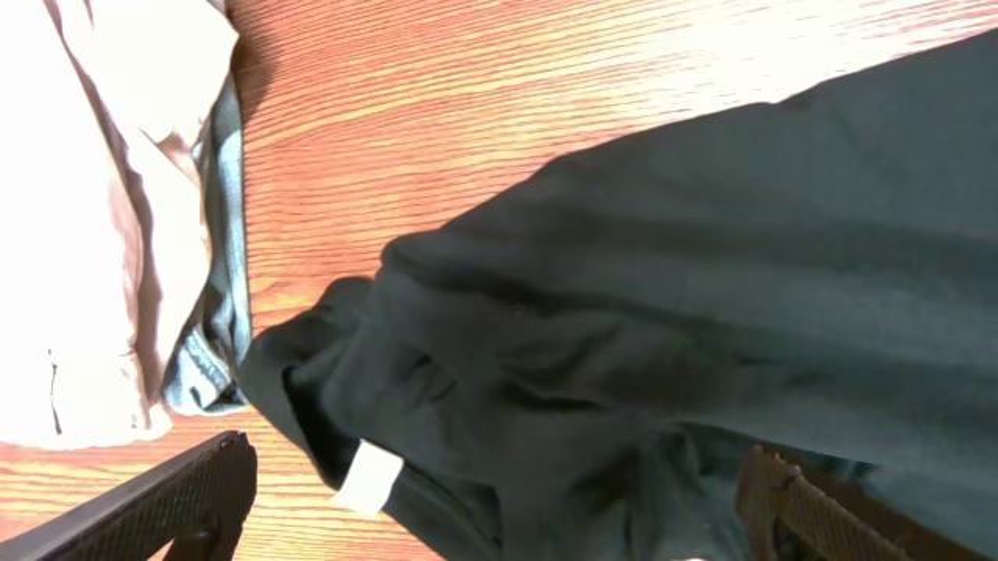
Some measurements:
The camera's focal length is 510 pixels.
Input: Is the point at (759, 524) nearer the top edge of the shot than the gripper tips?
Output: no
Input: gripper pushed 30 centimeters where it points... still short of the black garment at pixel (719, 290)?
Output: no
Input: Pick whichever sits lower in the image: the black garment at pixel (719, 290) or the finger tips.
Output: the finger tips
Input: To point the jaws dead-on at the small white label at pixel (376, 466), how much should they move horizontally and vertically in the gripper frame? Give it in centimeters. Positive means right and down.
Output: (-6.8, +14.1)
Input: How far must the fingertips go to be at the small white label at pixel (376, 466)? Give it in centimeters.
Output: 20.6
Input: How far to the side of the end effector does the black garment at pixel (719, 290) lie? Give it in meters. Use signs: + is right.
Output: +0.101
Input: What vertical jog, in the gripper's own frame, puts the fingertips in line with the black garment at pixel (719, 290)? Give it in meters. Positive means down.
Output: +0.033
